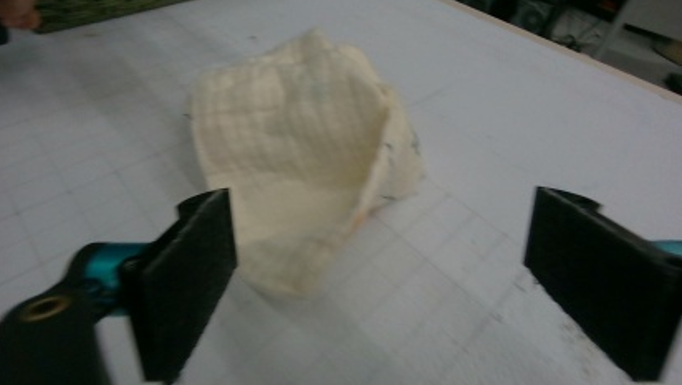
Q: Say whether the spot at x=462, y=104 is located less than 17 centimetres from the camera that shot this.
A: No
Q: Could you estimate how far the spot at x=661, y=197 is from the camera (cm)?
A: 23.3 centimetres
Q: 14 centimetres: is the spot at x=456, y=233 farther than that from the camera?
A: Yes
